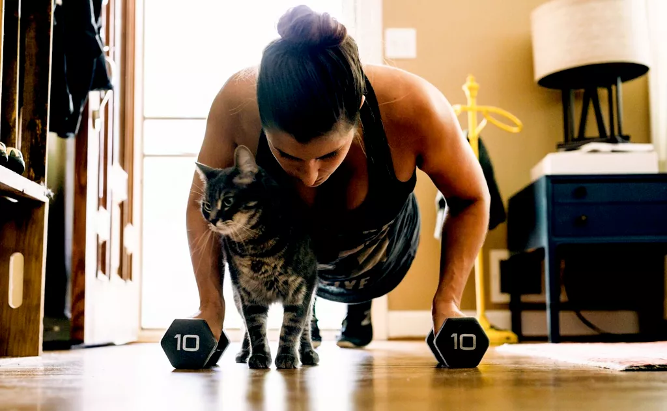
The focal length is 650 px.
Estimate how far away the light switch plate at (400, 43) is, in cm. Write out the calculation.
Endpoints: (384, 43), (416, 43)
True size ≈ 15.3 cm
Size in pixels = 416 - 384 = 32 px
Distance = focal length × true size / size in pixels = 650 × 15.3 / 32 = 310.8 cm
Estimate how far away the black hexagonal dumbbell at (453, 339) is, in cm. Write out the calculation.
Endpoints: (426, 341), (489, 341)
True size ≈ 10.9 cm
Size in pixels = 489 - 426 = 63 px
Distance = focal length × true size / size in pixels = 650 × 10.9 / 63 = 112.5 cm
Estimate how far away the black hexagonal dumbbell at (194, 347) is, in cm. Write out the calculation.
Endpoints: (160, 343), (229, 343)
True size ≈ 12.0 cm
Size in pixels = 229 - 160 = 69 px
Distance = focal length × true size / size in pixels = 650 × 12.0 / 69 = 113.0 cm
